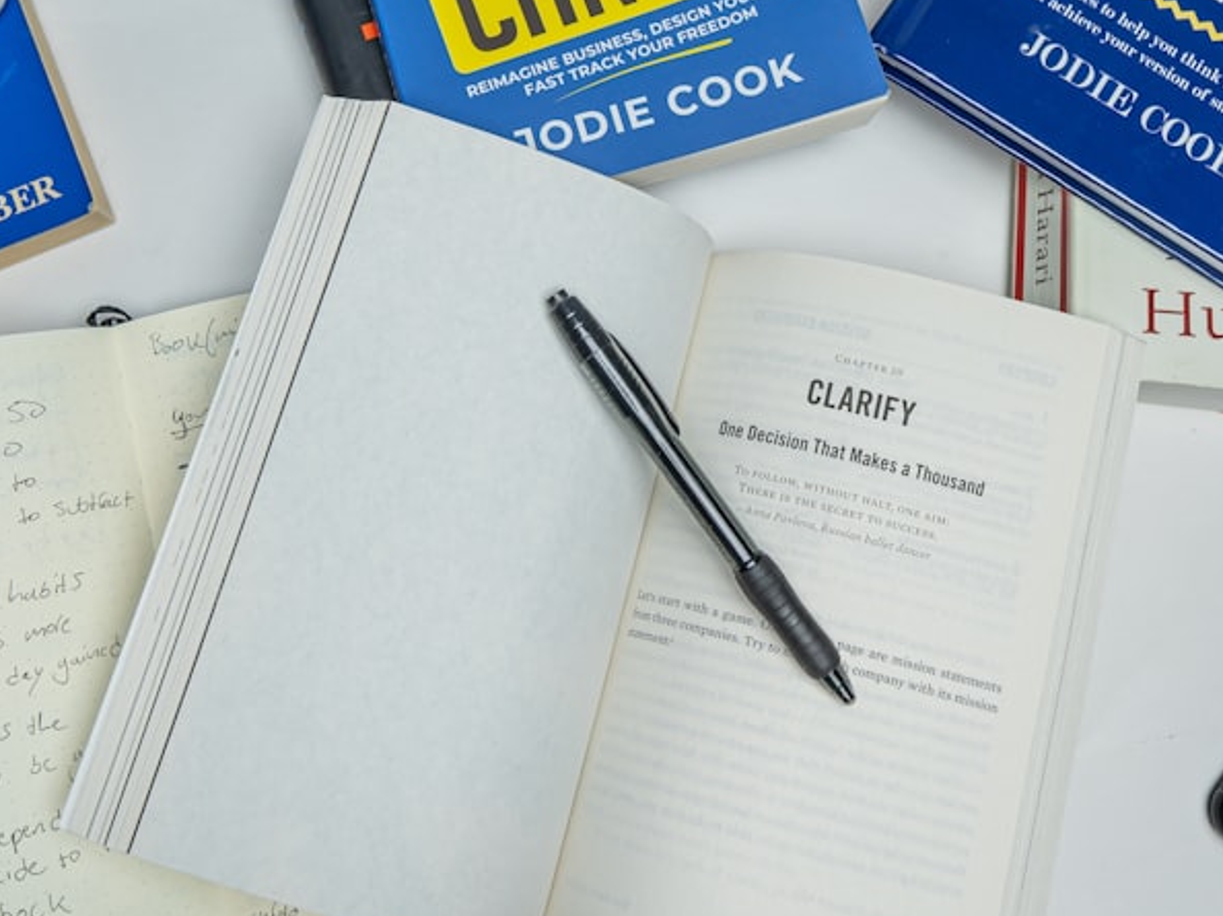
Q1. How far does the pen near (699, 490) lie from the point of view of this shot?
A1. About 45.6 cm.

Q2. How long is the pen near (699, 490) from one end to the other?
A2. About 13.4 cm.

